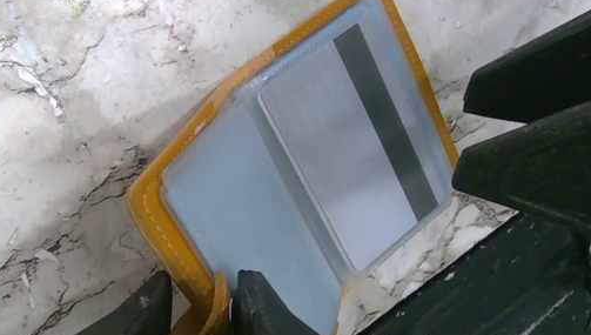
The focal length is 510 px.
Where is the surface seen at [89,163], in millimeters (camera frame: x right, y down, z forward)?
(-67, -1, 160)

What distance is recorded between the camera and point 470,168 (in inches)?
5.67

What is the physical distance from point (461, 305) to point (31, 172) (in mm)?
215

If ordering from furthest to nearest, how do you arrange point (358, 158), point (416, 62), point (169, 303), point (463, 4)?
point (463, 4), point (416, 62), point (358, 158), point (169, 303)

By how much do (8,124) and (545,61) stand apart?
16.6cm

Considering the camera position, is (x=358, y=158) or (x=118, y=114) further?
(x=358, y=158)

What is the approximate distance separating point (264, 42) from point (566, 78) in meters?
0.100

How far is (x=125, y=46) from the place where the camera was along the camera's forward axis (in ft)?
0.543

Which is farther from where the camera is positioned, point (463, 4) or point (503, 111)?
point (463, 4)

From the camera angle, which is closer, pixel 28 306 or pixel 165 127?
pixel 28 306

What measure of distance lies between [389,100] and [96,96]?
0.116 meters

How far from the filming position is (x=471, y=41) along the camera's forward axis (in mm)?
258

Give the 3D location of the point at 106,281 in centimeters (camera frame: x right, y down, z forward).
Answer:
(-6.4, 3.9, 16.4)

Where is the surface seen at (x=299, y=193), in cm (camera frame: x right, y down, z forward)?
(0.1, 1.0, 19.2)

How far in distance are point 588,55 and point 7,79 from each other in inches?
6.85

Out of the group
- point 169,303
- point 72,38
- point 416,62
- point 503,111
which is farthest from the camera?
point 416,62

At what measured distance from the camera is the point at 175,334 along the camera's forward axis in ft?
0.429

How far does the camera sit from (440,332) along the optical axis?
0.854 feet

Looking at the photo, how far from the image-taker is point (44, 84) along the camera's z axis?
0.497ft

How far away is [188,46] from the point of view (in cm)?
17.8

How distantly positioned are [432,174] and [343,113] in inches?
2.09

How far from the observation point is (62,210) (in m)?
0.156

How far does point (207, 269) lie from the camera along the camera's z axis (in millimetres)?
142
